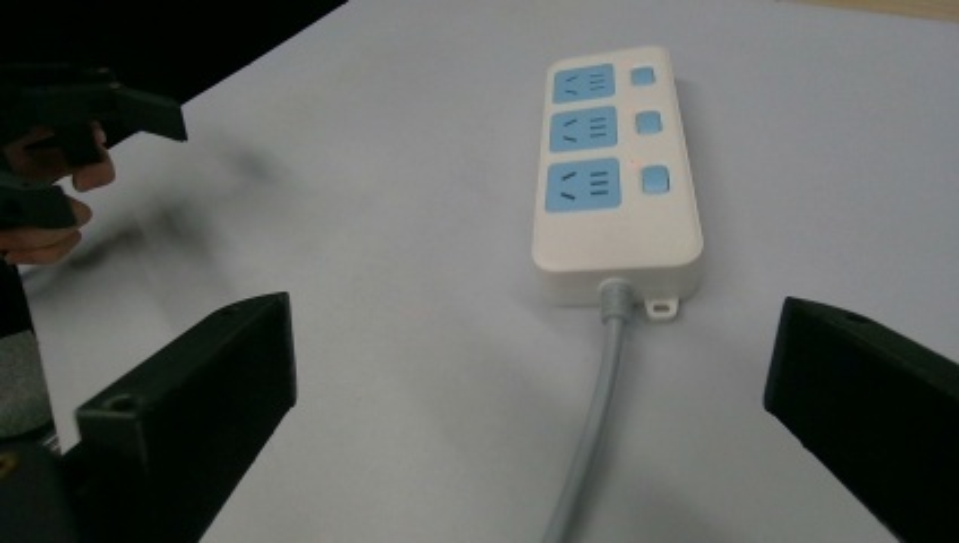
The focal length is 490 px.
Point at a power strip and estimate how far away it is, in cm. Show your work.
Location: (618, 231)
Opposite edges: (540, 175), (693, 186)
Size in pixels = sqrt((693 - 540)^2 + (186 - 175)^2) = 153 px
Physical size ≈ 7.0 cm
Distance = focal length * physical size / size in pixels = 490 * 7.0 / 153 = 22.4 cm
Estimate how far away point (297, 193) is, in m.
0.344
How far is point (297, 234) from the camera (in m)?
0.316
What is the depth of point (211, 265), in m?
0.321
